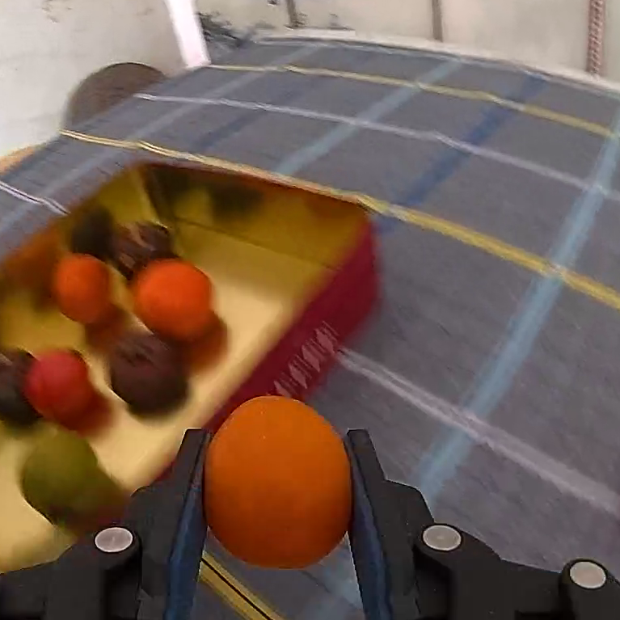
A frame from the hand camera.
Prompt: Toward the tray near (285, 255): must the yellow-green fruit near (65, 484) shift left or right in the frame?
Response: Right

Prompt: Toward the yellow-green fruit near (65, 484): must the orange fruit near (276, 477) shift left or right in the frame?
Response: Left

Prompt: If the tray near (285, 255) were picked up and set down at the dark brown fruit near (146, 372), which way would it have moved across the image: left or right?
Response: Left

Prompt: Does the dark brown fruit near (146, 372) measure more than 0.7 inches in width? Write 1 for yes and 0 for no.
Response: 1

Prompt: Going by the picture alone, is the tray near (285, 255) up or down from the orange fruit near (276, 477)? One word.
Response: Up

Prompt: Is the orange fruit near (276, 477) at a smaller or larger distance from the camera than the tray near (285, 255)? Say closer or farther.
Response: Closer

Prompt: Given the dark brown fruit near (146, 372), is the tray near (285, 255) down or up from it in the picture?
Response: Up

